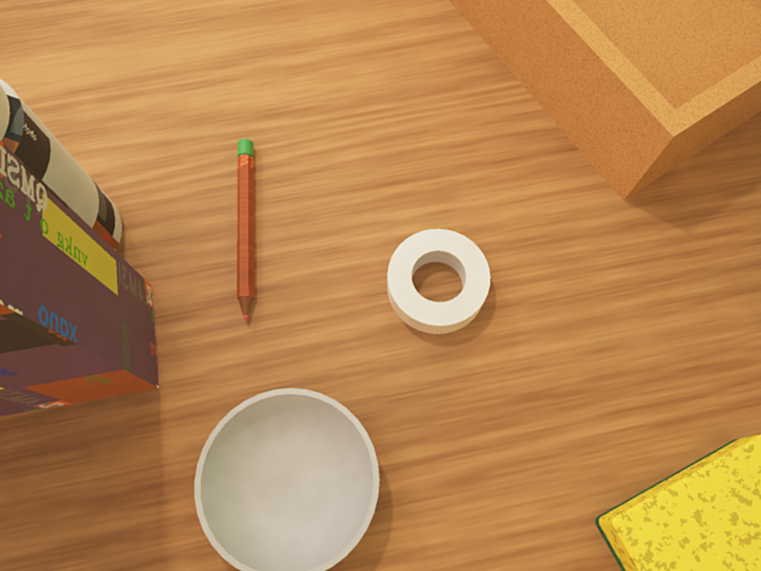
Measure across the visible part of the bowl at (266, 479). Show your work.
Actual size ≈ 9.3 cm
Opposite edges: (195, 479), (379, 479)
Size in the image = 379 - 195 = 184 px
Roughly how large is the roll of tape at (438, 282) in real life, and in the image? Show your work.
Actual size ≈ 6.2 cm
Opposite edges: (438, 229), (438, 333)
Size in the image = 333 - 229 = 104 px
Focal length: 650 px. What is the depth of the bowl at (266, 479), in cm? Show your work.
Distance = focal length × actual size / size in the image = 650 × 9.3 / 184 = 32.9 cm
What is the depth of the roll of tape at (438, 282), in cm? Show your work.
Distance = focal length × actual size / size in the image = 650 × 6.2 / 104 = 38.8 cm
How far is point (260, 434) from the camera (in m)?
0.357
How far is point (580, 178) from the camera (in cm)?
41.7
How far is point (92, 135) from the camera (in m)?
0.428
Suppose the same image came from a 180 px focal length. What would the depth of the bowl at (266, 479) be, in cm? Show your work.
Distance = focal length × actual size / size in the image = 180 × 9.3 / 184 = 9.1 cm
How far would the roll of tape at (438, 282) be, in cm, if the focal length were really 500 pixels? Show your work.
Distance = focal length × actual size / size in the image = 500 × 6.2 / 104 = 29.8 cm
